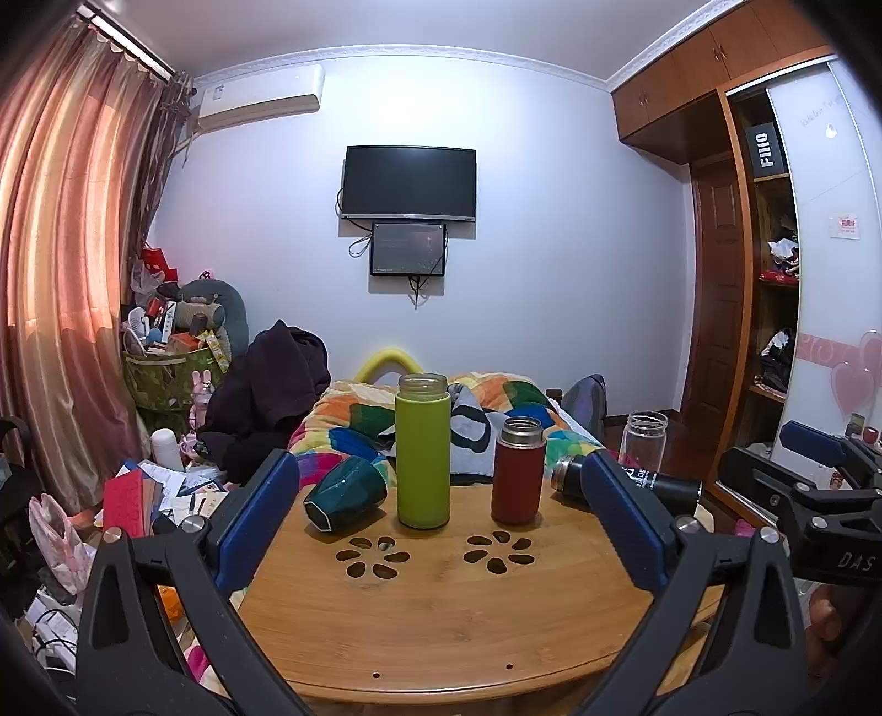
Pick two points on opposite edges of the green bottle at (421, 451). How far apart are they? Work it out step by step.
Physical size: about 6.1 cm
Edge pixels: (396, 451), (450, 451)
Size in pixels = 450 - 396 = 54 px
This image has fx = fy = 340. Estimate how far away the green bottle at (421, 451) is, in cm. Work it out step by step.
Distance = focal length * physical size / size in pixels = 340 * 6.1 / 54 = 38.4 cm
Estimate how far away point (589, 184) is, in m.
1.863
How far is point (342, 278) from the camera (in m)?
1.814
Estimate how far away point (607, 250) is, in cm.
196.6
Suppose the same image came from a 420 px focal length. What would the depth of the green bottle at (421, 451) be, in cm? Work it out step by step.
Distance = focal length * physical size / size in pixels = 420 * 6.1 / 54 = 47.4 cm
